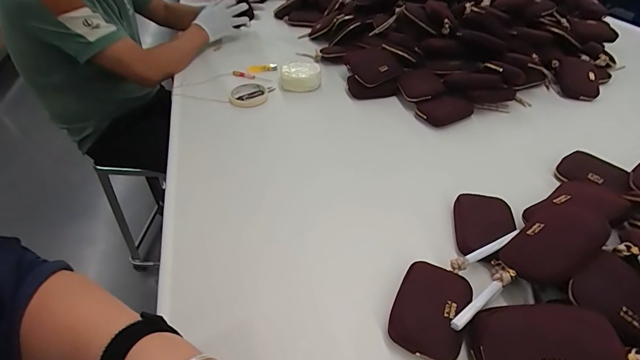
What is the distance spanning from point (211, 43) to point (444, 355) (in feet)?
3.285

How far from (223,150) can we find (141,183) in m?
0.770

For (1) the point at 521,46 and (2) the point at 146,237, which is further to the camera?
(2) the point at 146,237

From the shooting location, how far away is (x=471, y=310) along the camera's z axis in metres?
0.401

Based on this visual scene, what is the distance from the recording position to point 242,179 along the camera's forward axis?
0.997m

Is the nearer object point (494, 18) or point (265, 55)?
point (494, 18)

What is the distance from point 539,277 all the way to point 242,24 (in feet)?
3.392

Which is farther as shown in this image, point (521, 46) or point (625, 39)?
point (625, 39)

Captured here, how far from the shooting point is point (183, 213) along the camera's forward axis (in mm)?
1070

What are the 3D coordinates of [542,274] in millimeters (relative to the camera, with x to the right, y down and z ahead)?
(260, 111, 404)

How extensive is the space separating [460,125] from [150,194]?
136.3 cm

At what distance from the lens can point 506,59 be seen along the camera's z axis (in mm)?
816

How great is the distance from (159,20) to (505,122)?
3.471 feet

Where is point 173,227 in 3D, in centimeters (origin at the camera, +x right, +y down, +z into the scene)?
(-46.2, 14.9, 108.8)

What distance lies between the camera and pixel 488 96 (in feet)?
2.560

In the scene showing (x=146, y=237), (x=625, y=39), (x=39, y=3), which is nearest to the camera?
(x=39, y=3)

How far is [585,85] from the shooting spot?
80.4cm

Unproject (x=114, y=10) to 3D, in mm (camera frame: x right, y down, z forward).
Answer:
(-553, -457, 928)

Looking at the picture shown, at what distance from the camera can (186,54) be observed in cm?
100.8

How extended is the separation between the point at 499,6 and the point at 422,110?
1.594ft

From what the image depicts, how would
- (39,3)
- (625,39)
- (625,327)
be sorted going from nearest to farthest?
(625,327) < (39,3) < (625,39)

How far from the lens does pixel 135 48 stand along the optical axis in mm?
837

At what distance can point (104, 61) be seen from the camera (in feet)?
2.718
